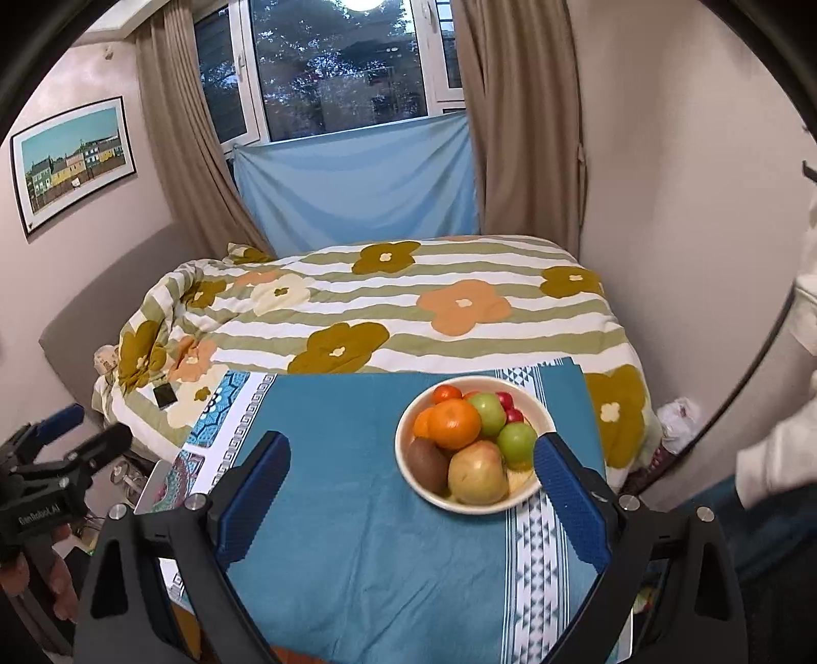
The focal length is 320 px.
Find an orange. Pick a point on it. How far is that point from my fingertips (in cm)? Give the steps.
Where the fingertips would meet: at (412, 436), depth ≈ 12.9 cm
Orange: at (455, 423), depth ≈ 32.0 cm
Ahead = object depth - fingertip depth = 32.0 - 12.9 = 19.1 cm
Right of the fingertips ≈ 4.7 cm
Down from the fingertips ≈ 4.0 cm
Distance = √(ahead² + right² + down²) = √(19.1² + 4.7² + 4.0²) = 20.1 cm
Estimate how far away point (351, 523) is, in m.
0.328
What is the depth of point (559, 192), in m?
1.222
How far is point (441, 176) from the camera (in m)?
1.398
